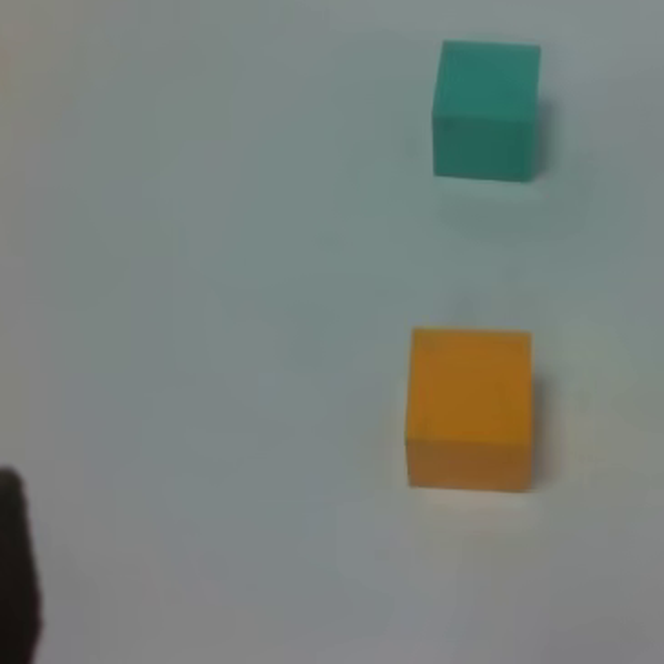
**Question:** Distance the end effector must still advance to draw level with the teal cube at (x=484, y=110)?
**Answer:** around 31.4 centimetres

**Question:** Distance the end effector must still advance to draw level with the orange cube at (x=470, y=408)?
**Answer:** around 20.4 centimetres

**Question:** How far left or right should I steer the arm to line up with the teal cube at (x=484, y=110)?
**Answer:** right by 4.8 centimetres

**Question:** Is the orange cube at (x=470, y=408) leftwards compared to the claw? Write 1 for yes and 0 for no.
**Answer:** 0

